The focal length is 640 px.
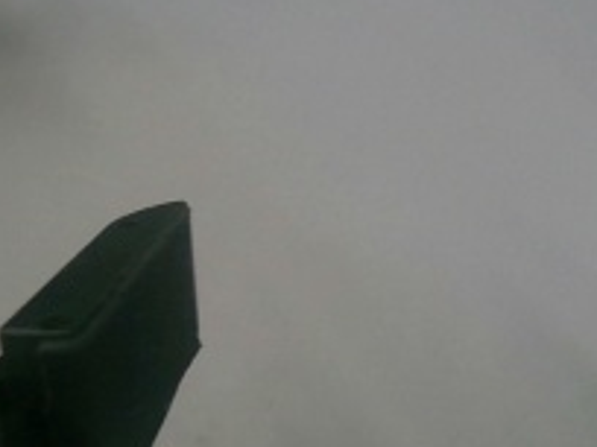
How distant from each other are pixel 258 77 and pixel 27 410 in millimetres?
257

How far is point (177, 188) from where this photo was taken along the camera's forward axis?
0.840ft

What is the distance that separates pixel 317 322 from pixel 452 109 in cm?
12.7

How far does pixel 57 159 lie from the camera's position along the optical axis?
0.274 metres

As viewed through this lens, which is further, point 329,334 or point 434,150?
point 434,150

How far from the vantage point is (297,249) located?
0.228 meters

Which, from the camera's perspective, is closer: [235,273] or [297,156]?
[235,273]

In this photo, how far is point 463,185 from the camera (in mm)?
245

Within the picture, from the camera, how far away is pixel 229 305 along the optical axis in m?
0.214

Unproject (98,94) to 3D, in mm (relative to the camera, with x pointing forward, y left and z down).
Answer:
(306, 94, -61)

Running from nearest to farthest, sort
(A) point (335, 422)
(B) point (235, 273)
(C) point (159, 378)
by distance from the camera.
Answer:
(C) point (159, 378) → (A) point (335, 422) → (B) point (235, 273)

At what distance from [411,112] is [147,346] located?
0.221 meters

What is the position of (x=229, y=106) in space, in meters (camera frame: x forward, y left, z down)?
(0.293, 0.031, -0.054)

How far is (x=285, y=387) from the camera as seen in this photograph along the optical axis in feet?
0.627

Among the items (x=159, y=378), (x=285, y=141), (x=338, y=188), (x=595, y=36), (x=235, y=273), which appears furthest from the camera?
(x=595, y=36)

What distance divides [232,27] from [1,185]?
14.6cm

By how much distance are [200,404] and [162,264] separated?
0.117 metres

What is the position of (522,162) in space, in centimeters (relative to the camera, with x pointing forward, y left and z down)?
(25.2, -9.1, -2.5)

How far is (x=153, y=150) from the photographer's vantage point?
274 mm

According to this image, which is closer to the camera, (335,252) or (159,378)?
(159,378)

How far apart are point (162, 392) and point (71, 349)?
0.023 meters

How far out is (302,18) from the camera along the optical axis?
1.132ft

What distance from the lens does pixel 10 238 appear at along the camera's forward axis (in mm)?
243
